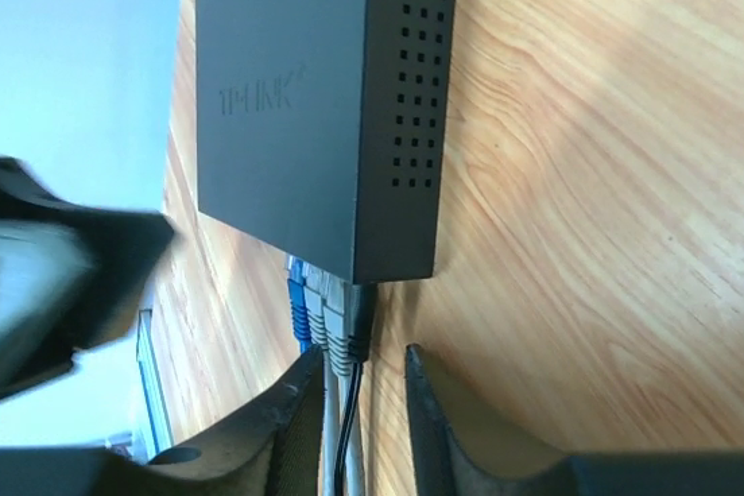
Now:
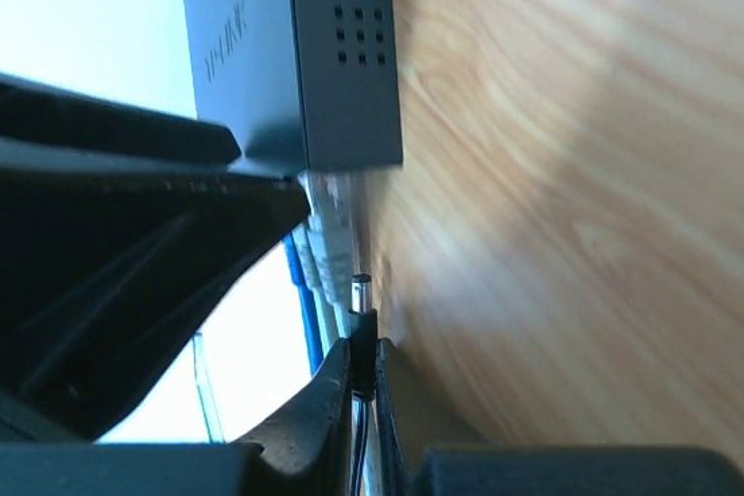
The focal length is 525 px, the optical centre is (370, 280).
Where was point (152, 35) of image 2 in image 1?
[133, 6]
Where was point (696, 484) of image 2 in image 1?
on the gripper
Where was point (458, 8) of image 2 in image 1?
[520, 123]
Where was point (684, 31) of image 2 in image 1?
[739, 231]
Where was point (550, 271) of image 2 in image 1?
[582, 377]
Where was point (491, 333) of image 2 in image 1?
[512, 411]
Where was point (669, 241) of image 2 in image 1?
[699, 388]
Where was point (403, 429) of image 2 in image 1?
on the gripper
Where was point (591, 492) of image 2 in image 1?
on the gripper
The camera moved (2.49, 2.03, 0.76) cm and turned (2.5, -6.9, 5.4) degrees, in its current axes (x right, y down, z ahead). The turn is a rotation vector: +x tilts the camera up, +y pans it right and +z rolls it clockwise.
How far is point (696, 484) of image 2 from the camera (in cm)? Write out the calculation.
Match in image 1: it moves with the camera, so can't triangulate
Depth by eye ≈ 3.2 cm
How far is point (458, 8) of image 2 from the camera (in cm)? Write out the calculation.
Match in image 1: (520, 123)
Lens distortion: small
With the camera's turn undone = (520, 123) rotated by (-2.5, 6.9, -5.4) degrees = (573, 125)
Disparity in y = 125 - 8 = 117 px
Pixels from centre = 125 - 280 = -155 px
Depth = (focal length · move down - pixels from centre · move ahead) / disparity = (525 · 2.03 - (-155) · 0.76) / 117 = (1065.75 - (-117.8)) / 117 = 1183.55 / 117 = 10.1 cm
